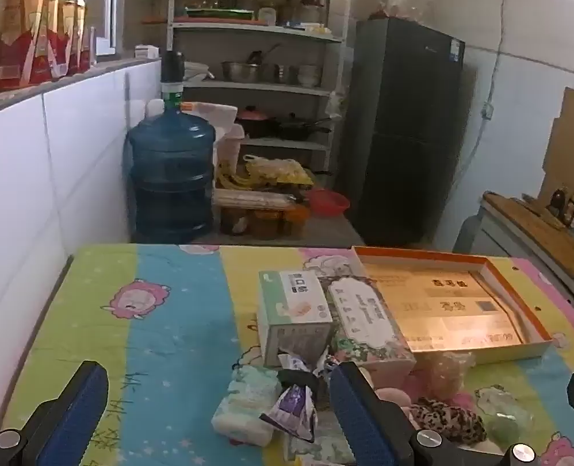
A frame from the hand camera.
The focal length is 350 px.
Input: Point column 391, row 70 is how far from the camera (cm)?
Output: About 183.0 cm from the camera.
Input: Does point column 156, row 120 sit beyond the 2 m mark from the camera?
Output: No
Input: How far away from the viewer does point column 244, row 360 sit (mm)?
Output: It's roughly 365 mm from the lens.
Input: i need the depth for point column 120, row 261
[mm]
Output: Approximately 487 mm.
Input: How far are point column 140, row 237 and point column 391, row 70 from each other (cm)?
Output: It comes to 162.4 cm.
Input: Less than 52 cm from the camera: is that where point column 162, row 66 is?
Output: No
